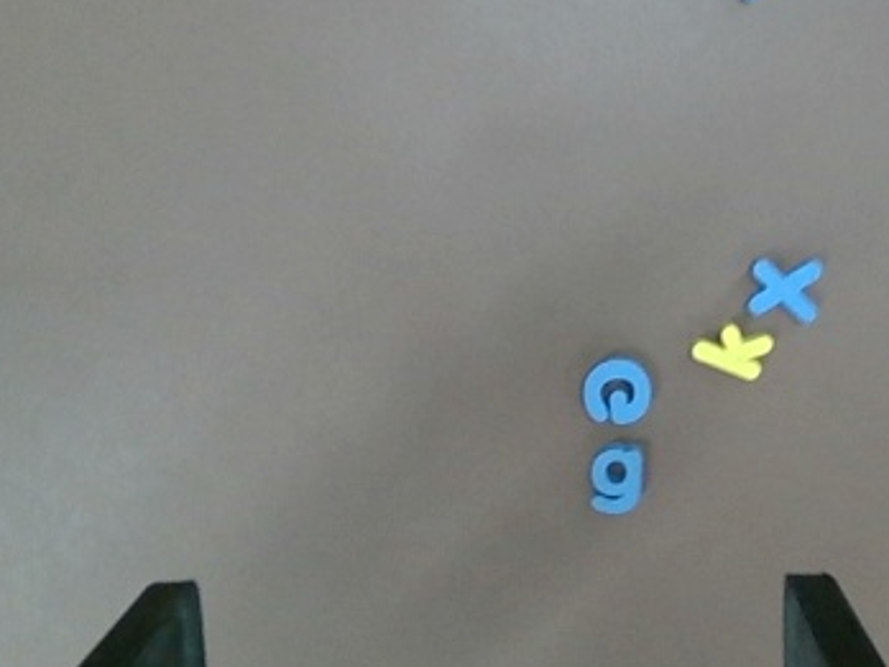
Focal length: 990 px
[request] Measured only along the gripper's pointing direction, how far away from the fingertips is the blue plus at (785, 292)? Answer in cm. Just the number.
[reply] 29.4
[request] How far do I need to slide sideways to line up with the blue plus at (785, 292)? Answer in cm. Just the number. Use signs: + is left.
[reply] -11.8
